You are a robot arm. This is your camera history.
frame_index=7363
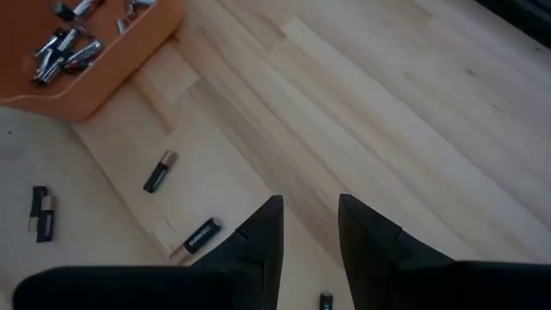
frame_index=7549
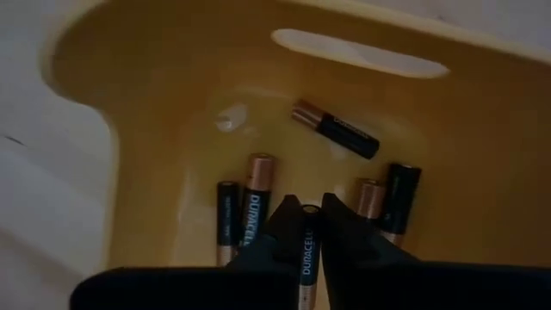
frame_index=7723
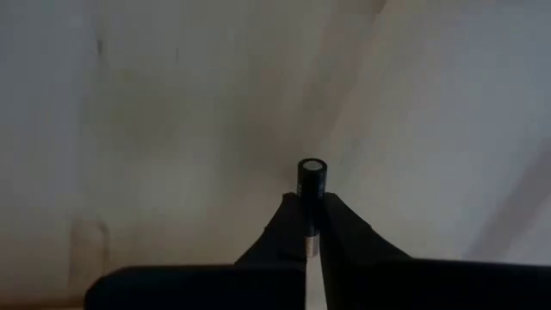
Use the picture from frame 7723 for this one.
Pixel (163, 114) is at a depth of 10.2 centimeters.
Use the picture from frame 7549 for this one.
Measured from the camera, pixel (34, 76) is 13.8 centimeters away.
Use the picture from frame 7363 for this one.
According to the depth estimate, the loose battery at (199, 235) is 23.9 centimeters from the camera.
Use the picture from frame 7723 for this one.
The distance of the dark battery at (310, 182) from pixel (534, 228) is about 15.1 centimeters.
